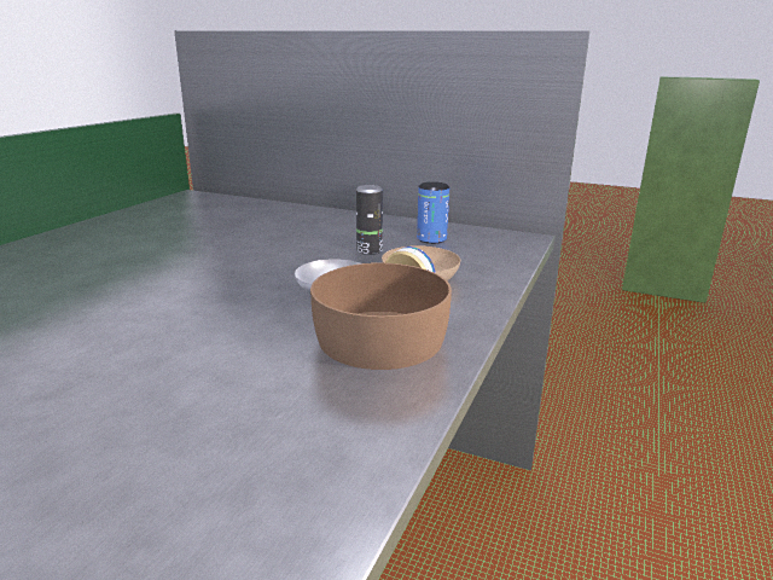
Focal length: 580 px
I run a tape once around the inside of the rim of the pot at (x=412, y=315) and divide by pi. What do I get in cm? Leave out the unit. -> 19.0
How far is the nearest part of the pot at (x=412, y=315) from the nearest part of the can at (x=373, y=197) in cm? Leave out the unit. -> 26.4
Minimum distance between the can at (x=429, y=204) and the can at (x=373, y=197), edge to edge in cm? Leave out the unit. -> 10.0
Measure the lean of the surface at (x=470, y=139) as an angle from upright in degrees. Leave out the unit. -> 0
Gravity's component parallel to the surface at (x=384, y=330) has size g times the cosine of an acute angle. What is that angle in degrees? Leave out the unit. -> 1
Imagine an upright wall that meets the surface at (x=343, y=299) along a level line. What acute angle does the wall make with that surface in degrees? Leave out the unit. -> 8
